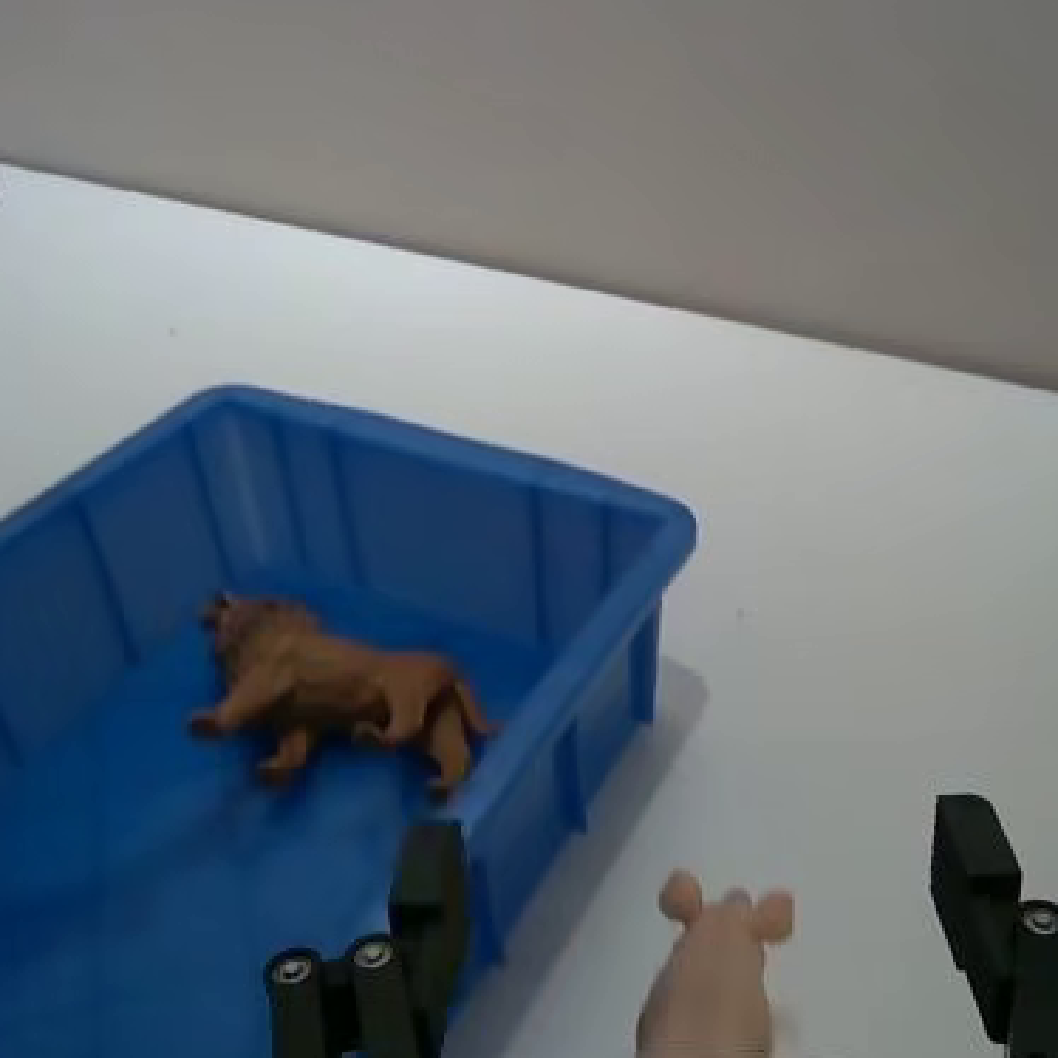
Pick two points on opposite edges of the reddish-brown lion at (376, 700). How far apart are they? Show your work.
Actual span ≈ 7.4 cm
Endpoints: (226, 683), (484, 713)
Span in the image = √((484 − 226)² + (713 − 683)²) = 260 px
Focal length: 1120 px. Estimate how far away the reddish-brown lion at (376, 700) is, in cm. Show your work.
Distance from the camera = focal length × actual span / span in the image = 1120 × 7.4 / 260 = 31.9 cm
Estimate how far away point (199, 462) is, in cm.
36.9
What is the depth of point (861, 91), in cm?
49.8
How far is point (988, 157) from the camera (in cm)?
49.3
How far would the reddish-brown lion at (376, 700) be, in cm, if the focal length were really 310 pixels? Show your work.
Distance from the camera = focal length × actual span / span in the image = 310 × 7.4 / 260 = 8.8 cm
